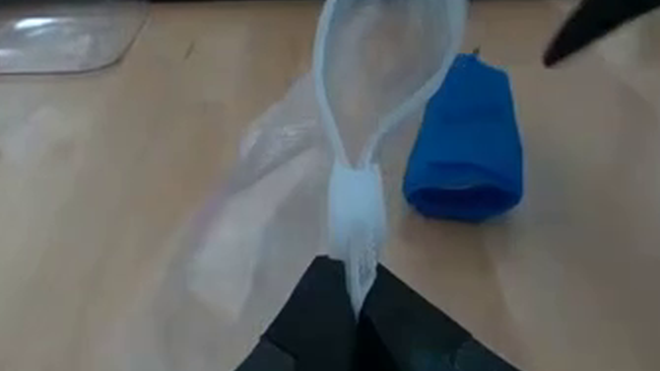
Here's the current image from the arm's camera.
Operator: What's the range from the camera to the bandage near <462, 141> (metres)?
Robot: Roughly 0.296 metres from the viewpoint.
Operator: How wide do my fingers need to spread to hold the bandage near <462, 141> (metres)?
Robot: Roughly 0.048 metres.
